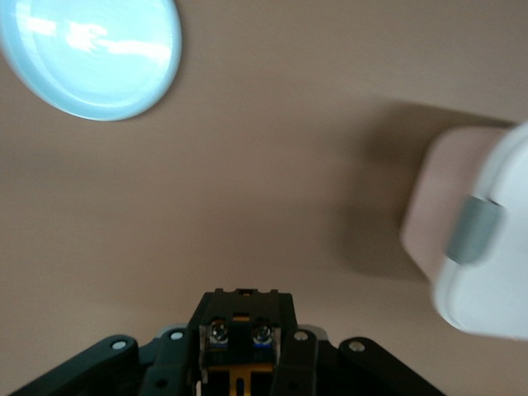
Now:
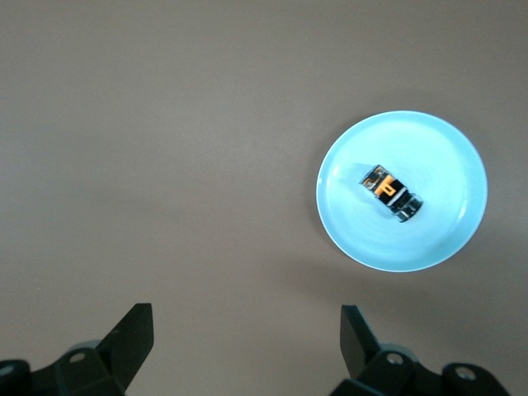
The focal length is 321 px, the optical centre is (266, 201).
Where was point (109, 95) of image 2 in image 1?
out of view
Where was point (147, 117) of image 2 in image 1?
out of view
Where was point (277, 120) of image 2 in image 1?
out of view
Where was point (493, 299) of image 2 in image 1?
[210, 140]
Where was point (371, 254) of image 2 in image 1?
[86, 105]
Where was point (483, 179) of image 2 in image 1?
[173, 12]
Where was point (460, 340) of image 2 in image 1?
[188, 181]
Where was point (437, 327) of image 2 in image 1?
[167, 172]
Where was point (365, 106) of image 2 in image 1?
out of view
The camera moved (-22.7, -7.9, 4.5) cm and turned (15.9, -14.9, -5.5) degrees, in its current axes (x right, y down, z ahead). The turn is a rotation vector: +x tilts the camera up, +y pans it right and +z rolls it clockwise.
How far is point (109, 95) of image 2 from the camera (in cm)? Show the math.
In image 1: out of view, so can't triangulate
Estimated depth: about 45.4 cm
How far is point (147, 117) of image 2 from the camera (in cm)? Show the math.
In image 1: out of view, so can't triangulate
Estimated depth: about 44.5 cm
